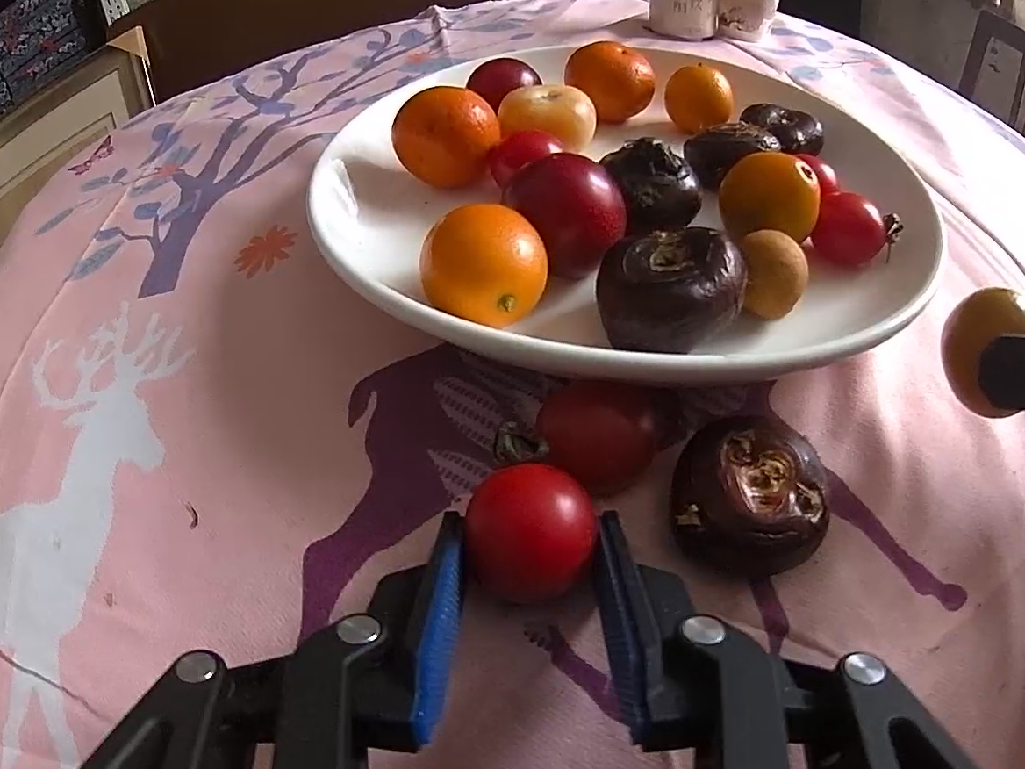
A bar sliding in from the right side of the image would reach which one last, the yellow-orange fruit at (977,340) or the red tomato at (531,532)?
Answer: The red tomato.
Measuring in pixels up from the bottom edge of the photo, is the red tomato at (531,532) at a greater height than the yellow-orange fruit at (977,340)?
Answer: No.
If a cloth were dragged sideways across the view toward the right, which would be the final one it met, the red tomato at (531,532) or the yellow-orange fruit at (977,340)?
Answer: The yellow-orange fruit.
